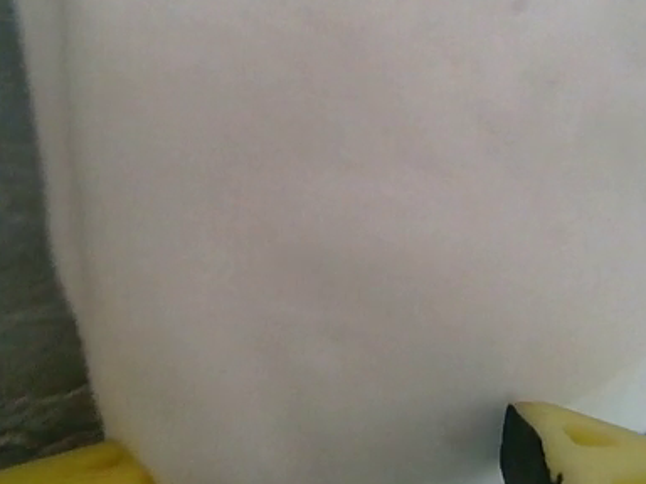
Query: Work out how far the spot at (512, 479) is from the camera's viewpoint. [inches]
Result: about 3.6 in
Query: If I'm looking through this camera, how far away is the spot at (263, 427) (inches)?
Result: about 3.8 in
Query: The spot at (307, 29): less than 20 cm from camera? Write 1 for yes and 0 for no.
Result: 1
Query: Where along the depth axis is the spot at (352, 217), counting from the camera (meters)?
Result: about 0.099 m
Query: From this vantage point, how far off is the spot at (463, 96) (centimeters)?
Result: about 10.3 cm
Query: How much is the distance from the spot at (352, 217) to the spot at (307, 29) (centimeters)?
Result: about 2.8 cm
